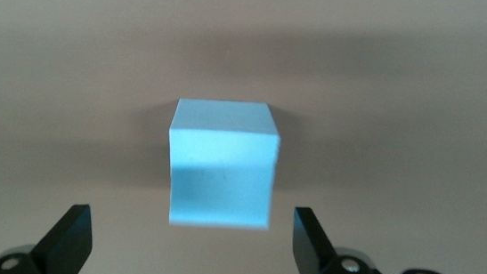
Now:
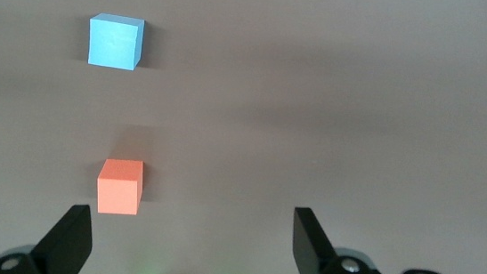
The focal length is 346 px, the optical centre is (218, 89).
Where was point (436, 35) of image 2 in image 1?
out of view
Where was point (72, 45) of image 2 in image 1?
[127, 166]
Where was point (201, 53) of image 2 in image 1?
[379, 159]
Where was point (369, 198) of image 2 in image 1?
out of view
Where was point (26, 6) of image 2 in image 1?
[35, 102]
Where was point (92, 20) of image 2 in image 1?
[174, 136]
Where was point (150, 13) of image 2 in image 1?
[279, 93]
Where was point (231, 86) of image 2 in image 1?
[435, 213]
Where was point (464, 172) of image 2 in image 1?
out of view
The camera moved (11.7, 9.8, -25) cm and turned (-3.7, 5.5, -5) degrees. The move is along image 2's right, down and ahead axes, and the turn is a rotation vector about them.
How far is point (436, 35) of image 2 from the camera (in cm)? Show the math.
In image 1: out of view, so can't triangulate
Depth ≈ 53.4 cm
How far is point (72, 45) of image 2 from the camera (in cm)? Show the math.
In image 1: (127, 166)
Lens distortion: small
Corrected for the turn = (127, 166) rotated by (3.7, -5.5, 5) degrees = (86, 135)
Disparity in y = 135 − 45 = 90 px
Pixels from centre = 135 − 89 = 46 px
Depth = (focal length × move down − pixels from centre × move ahead) ÷ disparity = (346 × 9.8 − 46 × (-25)) ÷ 90 = (3390.8 − (-1150)) ÷ 90 = 4540.8 ÷ 90 = 50.5 cm
